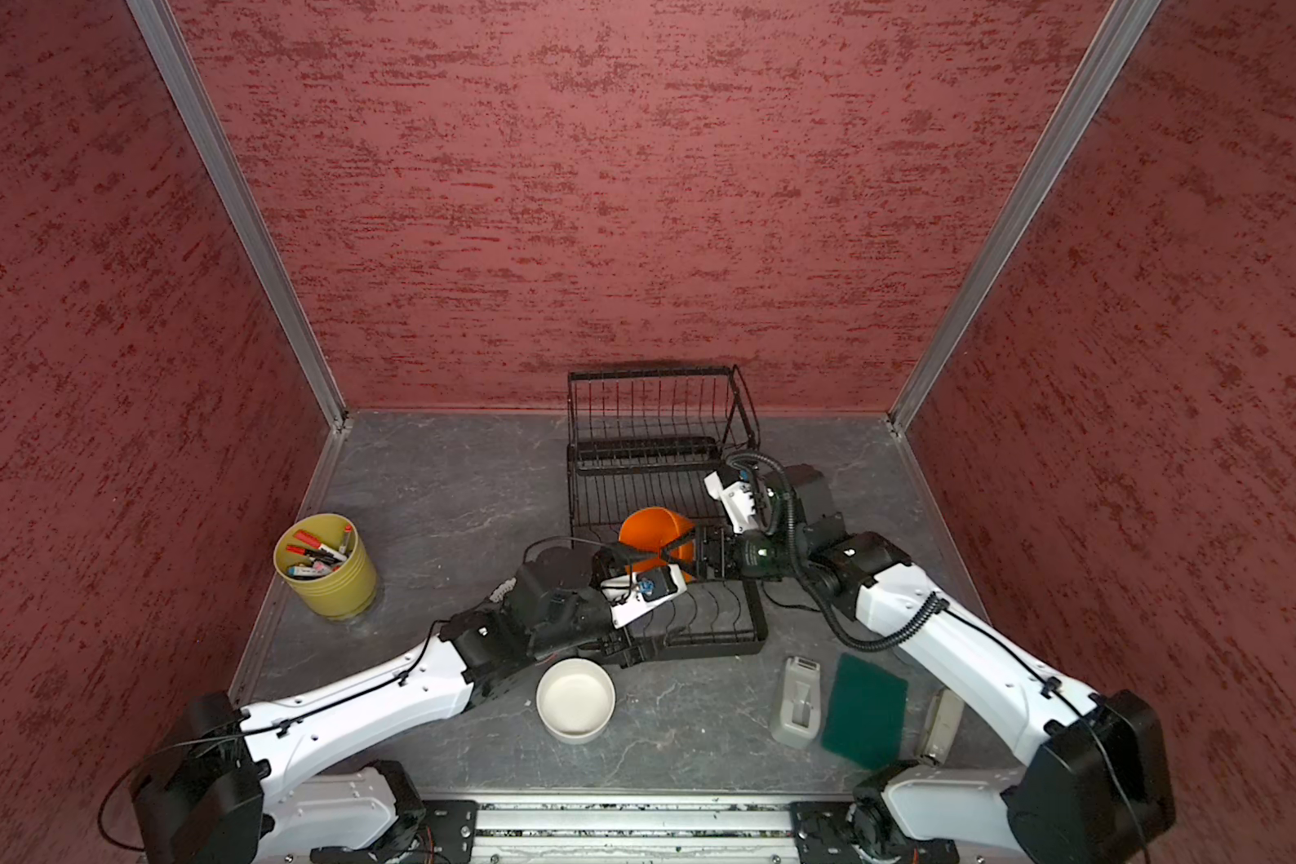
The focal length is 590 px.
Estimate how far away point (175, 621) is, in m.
0.795
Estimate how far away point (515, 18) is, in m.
0.735
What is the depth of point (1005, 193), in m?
0.920
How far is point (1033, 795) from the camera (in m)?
0.444
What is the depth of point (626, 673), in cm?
88.4
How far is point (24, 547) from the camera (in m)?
0.583
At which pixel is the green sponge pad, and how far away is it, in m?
(865, 716), 0.852 m
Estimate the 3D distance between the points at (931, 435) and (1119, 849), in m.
0.891
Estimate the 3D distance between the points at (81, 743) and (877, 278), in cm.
128.9
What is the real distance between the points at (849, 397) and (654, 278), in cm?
52.1
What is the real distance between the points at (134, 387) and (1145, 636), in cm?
127.6
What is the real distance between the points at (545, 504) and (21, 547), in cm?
69.6
